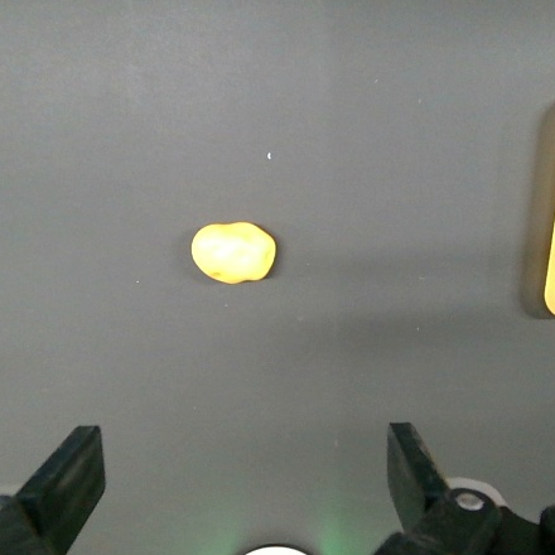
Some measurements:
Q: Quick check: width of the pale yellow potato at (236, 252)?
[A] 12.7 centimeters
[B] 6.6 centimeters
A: B
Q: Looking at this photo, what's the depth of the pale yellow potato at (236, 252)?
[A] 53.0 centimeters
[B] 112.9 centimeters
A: A
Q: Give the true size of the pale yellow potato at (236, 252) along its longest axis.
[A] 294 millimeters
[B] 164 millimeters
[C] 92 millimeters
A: C
